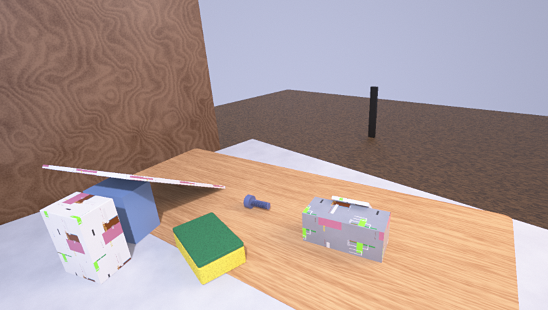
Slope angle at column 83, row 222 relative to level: 90 deg
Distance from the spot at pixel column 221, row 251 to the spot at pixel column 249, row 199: 14.3 cm
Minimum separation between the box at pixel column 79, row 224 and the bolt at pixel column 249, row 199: 18.0 cm
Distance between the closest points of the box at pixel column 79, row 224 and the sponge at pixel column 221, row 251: 6.0 cm
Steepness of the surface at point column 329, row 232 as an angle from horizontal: 90 deg
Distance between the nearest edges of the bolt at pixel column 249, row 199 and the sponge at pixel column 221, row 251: 6.4 cm
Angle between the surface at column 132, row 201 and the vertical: 0 deg
